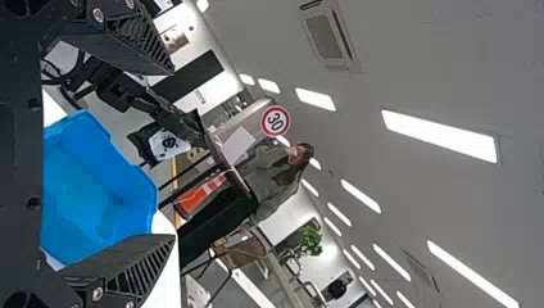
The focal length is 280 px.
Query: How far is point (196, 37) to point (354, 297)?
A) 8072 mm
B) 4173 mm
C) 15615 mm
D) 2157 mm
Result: A) 8072 mm
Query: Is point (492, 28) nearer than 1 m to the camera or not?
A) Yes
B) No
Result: B) No
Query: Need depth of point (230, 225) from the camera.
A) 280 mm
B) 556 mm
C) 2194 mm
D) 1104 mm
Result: C) 2194 mm
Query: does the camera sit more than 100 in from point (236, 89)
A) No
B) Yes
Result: B) Yes
